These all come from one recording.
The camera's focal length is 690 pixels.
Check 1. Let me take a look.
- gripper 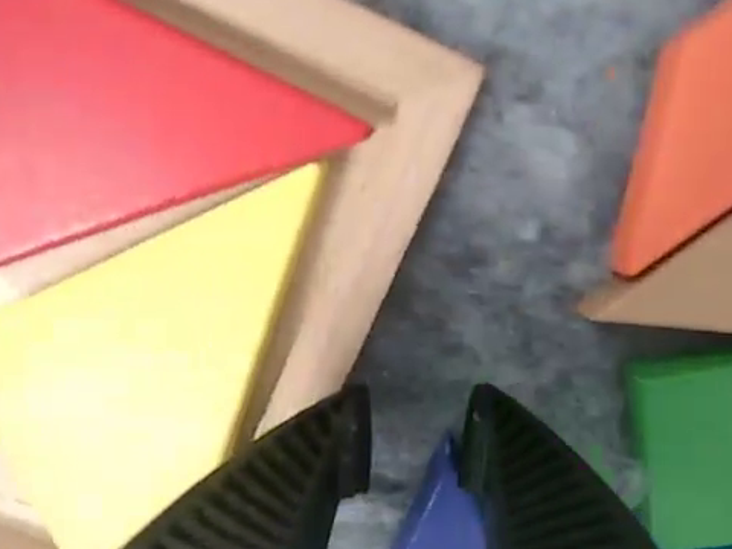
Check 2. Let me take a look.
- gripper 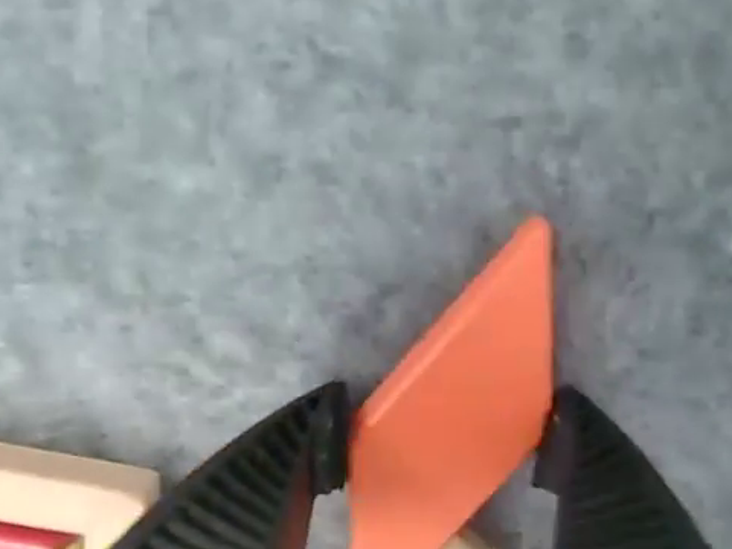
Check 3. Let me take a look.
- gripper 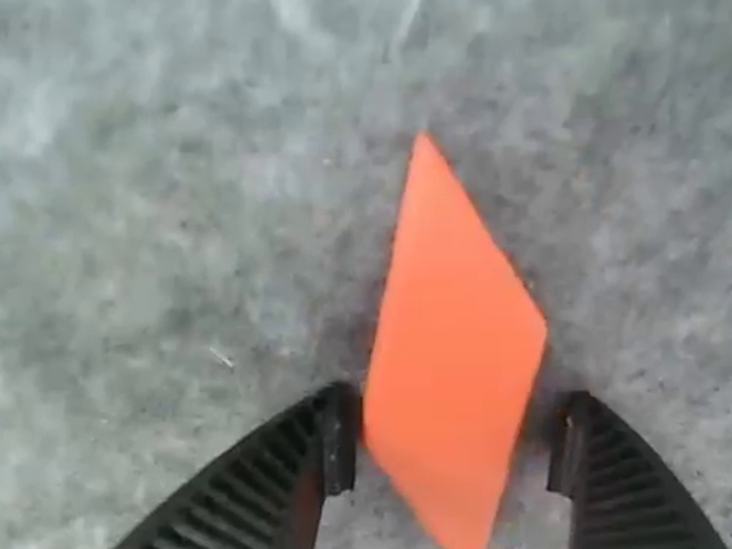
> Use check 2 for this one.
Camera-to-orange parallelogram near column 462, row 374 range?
~10.9 centimeters
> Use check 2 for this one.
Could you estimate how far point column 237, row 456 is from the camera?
~10.2 centimeters
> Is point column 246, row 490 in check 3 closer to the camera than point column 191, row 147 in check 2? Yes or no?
yes
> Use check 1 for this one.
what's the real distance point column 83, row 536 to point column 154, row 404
~2.9 centimeters
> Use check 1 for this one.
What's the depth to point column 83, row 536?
~12.6 centimeters
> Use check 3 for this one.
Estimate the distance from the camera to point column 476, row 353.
~10.9 centimeters
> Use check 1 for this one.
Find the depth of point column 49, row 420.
~12.2 centimeters
